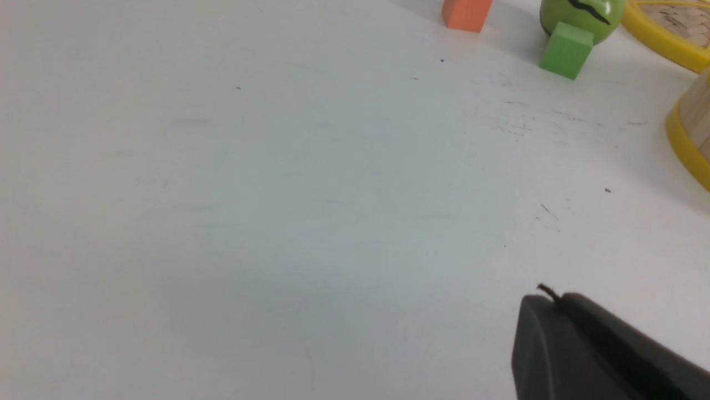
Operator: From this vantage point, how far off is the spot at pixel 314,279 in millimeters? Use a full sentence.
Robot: From where the picture was taken, the spot at pixel 314,279 is about 243 mm away.
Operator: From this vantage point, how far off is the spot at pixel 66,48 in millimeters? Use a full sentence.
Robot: From where the picture was taken, the spot at pixel 66,48 is about 339 mm away.
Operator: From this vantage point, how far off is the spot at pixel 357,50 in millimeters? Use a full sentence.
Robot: From where the picture was taken, the spot at pixel 357,50 is about 416 mm away.
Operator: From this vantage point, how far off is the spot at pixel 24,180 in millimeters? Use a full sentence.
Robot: From where the picture was taken, the spot at pixel 24,180 is about 252 mm away.
